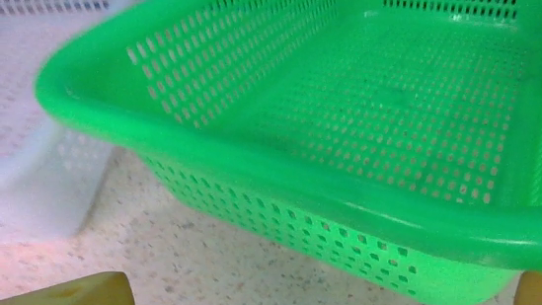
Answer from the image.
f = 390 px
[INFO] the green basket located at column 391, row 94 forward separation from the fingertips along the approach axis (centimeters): 24
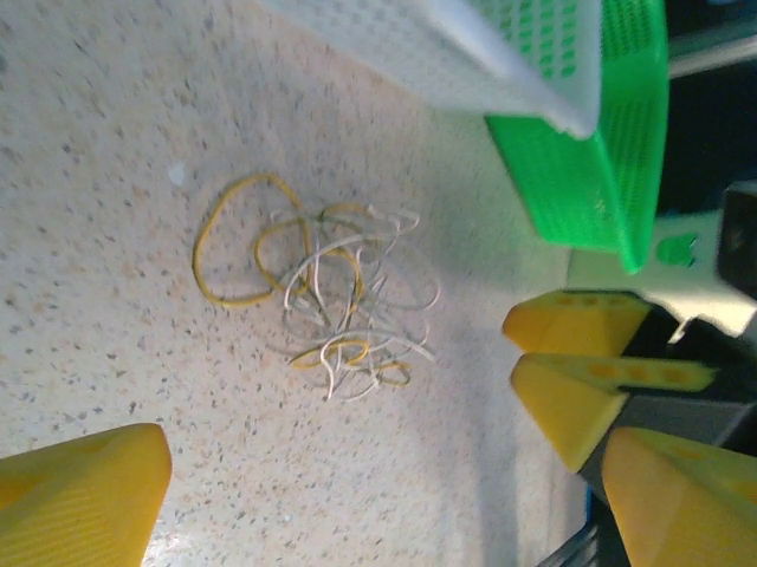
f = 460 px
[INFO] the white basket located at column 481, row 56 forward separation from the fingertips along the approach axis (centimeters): 14
